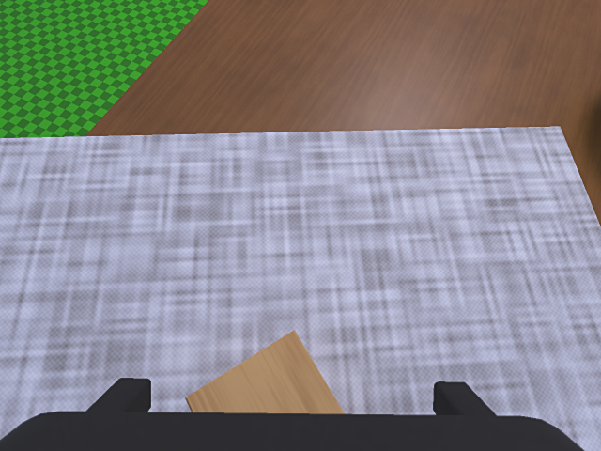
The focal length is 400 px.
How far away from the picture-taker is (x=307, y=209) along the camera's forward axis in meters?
0.254

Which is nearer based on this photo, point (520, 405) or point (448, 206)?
point (520, 405)

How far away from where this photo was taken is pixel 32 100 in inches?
40.12

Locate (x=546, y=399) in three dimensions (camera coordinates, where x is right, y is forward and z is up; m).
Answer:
(0.131, 0.214, -0.093)

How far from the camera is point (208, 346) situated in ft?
0.712

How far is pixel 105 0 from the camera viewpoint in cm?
118.0

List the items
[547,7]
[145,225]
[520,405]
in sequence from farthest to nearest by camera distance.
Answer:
[547,7] > [145,225] > [520,405]

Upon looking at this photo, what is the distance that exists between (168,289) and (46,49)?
117.8 centimetres

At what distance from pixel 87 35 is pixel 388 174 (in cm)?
118.2

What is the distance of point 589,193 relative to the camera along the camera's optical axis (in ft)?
0.885

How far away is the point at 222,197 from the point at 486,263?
0.553 feet

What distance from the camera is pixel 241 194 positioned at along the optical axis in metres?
0.256

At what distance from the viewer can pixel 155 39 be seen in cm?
112.5

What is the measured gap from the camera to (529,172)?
0.898 feet

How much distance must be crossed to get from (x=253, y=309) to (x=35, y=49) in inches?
48.21

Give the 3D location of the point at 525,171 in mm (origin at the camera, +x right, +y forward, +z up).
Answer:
(153, 274, 37)

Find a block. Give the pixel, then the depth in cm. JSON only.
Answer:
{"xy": [269, 384], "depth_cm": 16.3}

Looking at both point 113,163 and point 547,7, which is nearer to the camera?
point 113,163
